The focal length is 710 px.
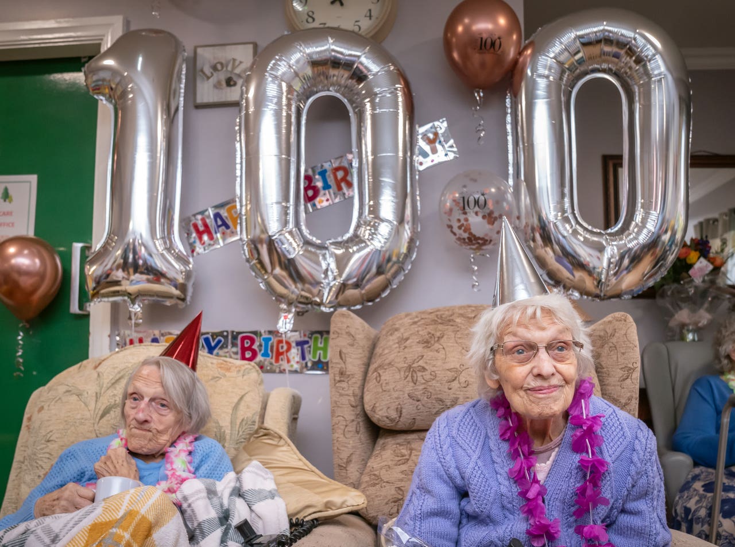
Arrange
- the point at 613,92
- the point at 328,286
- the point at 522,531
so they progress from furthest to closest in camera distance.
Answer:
the point at 613,92, the point at 328,286, the point at 522,531

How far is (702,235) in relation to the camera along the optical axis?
3691 millimetres

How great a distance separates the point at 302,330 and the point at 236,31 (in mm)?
1262

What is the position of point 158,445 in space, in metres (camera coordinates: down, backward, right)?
(0.44, -1.82, -0.53)

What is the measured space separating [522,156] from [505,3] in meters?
0.56

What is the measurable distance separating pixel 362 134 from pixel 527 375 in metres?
1.29

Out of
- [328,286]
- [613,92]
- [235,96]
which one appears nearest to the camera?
[328,286]

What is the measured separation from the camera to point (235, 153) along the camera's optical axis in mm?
2912

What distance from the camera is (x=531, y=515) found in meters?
1.42

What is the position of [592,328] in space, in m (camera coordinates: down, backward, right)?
(0.15, -1.98, 0.62)

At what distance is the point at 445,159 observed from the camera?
2.78 meters

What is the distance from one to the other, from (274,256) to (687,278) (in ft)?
6.55

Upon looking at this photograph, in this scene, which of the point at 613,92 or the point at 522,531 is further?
the point at 613,92

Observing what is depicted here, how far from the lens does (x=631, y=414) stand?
1.83m

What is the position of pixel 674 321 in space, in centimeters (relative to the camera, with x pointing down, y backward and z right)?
(22, -323, 139)

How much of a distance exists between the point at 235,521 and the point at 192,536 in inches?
3.8

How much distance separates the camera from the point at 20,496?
6.32 ft

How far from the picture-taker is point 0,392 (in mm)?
3078

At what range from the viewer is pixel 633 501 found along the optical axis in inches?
57.0

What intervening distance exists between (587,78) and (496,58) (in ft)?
1.10

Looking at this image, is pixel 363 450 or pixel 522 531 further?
pixel 363 450

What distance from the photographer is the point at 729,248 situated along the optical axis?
12.0 feet

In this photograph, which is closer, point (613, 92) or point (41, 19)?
point (41, 19)
